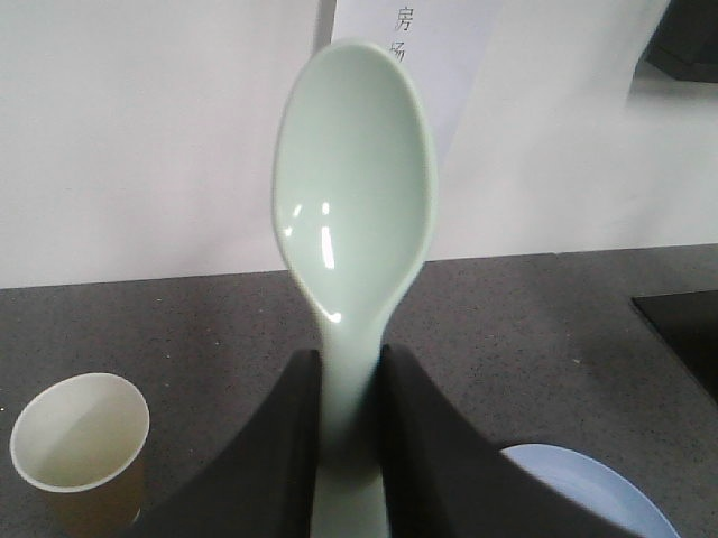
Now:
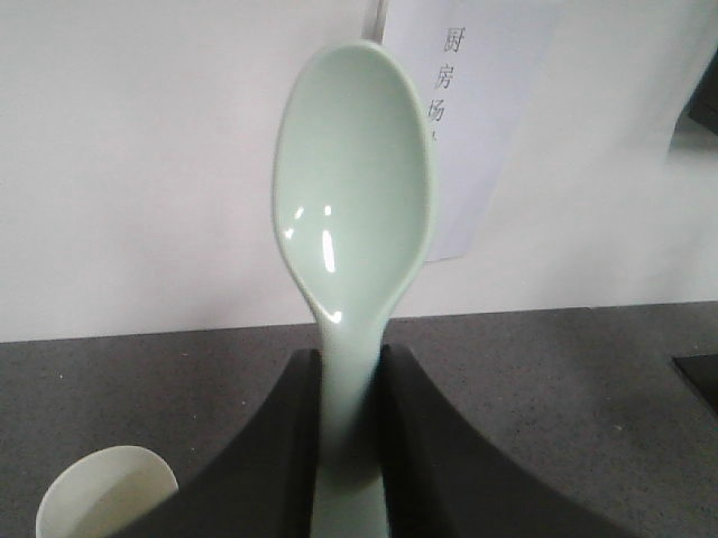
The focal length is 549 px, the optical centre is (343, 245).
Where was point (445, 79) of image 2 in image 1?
[405, 21]
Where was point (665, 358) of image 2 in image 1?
[625, 298]
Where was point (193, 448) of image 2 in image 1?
[168, 385]
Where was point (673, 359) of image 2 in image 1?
[632, 299]
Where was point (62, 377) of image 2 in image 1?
[37, 321]
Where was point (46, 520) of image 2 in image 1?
[20, 443]
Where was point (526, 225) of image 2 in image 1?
[491, 171]
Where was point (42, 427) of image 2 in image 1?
[19, 368]
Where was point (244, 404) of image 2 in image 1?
[217, 344]
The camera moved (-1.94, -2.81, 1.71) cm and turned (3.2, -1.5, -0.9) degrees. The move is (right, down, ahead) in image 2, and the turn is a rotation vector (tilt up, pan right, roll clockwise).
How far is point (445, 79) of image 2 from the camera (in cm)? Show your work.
Same point in image 1: (405, 21)
Lens distortion: small
With the camera's turn undone = (405, 21) rotated by (-3.2, 1.5, 0.9) degrees = (421, 56)
Disparity in x = 421 − 445 = -24 px
Pixels from centre = 421 − 343 = 78 px
Depth = (focal length × move right − pixels from centre × move ahead) / disparity = (549 × (-1.94) − 78 × 1.71) / (-24) = (-1065.06 − 133.38) / (-24) = -1198.44 / (-24) = 49.9 cm
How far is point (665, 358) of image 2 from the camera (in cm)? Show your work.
Same point in image 1: (625, 298)
Lens distortion: small
With the camera's turn undone = (625, 298) rotated by (-3.2, 1.5, 0.9) degrees = (644, 335)
Disparity in y = 335 − 358 = -23 px
Pixels from centre = 335 − 245 = 90 px
Depth = (focal length × move down − pixels from centre × move ahead) / disparity = (549 × (-2.81) − 90 × 1.71) / (-23) = (-1542.69 − 153.9) / (-23) = -1696.59 / (-23) = 73.8 cm
